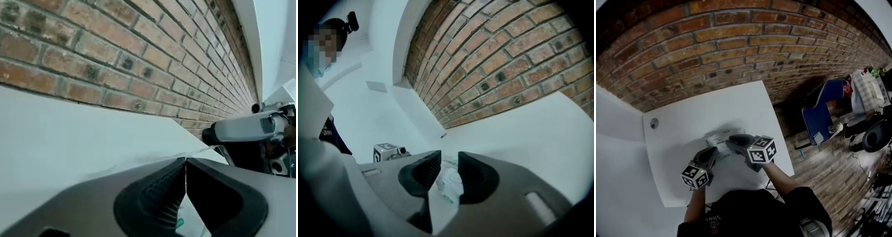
Operator: Pixel (143, 12) is how far from the camera? Tell me briefly.
Robot: Close to 29.2 cm.
Operator: Judging from the image, how far is pixel (295, 62) from pixel (143, 12)? Tell me briefly.
Robot: Estimated: 453.7 cm.
Operator: I'm trying to figure out if pixel (295, 62) or pixel (271, 125) is closer to the camera. Which? Tell me briefly.
Robot: Looks like pixel (271, 125).
Operator: Which sits in front relative to the camera, pixel (120, 93) or pixel (123, 158)? Answer in a sentence.
Robot: Pixel (123, 158) sits closer.
Operator: How far does the camera sit from pixel (166, 29)? Tell me briefly.
Robot: Looks like 35.5 cm.
Operator: Give the depth of pixel (105, 89) relative to the camera. Tell me briefly.
Robot: 37.0 cm.
Operator: Length of the straight line joining pixel (120, 93) and pixel (123, 158)? Tell me briefly.
Robot: 20.7 cm
Operator: Measure how far pixel (105, 89) and pixel (271, 125) are from each other. Answer in a sentence.
Robot: They're about 39.6 cm apart.
